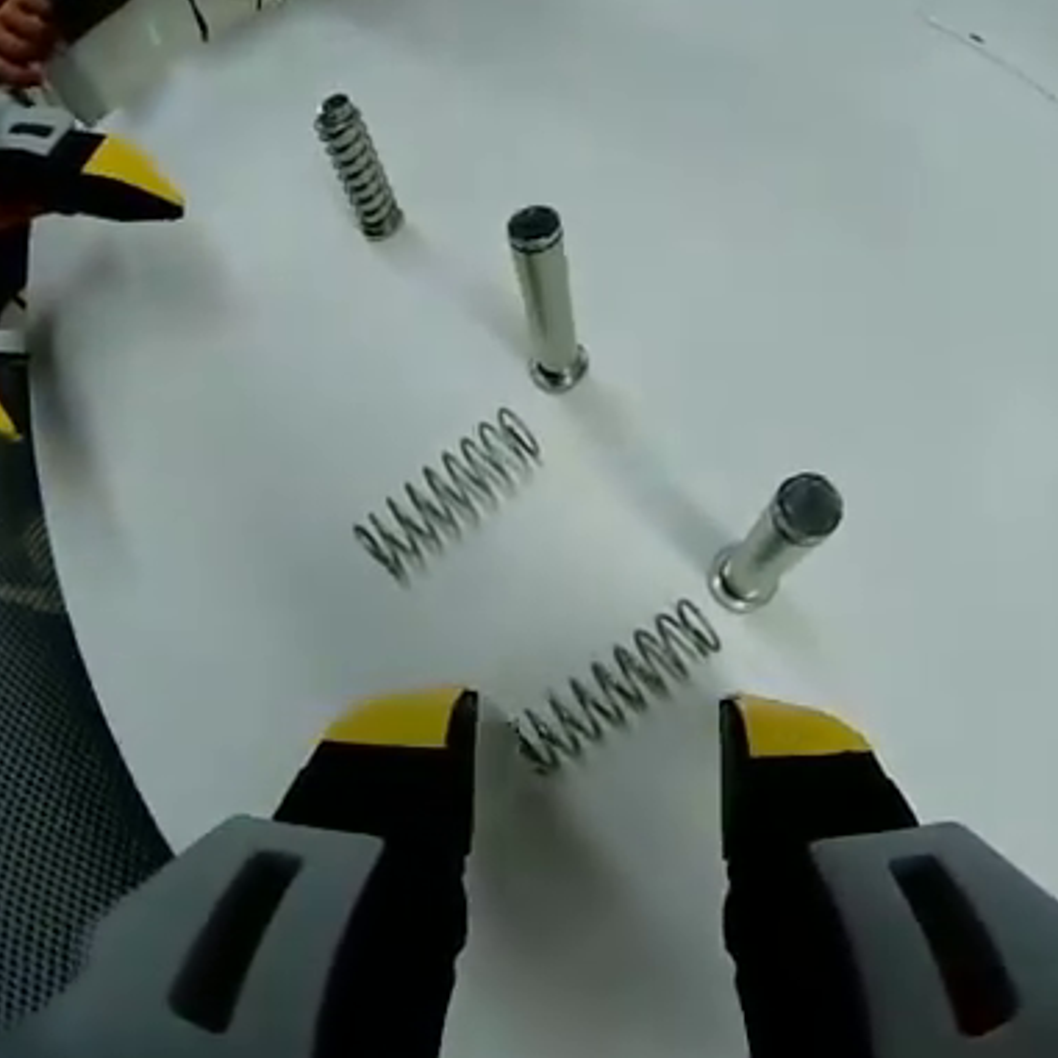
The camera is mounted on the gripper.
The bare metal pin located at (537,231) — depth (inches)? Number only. 4.6
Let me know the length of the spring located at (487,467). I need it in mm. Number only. 56
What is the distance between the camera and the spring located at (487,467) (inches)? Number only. 6.2
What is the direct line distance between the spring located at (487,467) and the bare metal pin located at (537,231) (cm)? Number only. 6.7
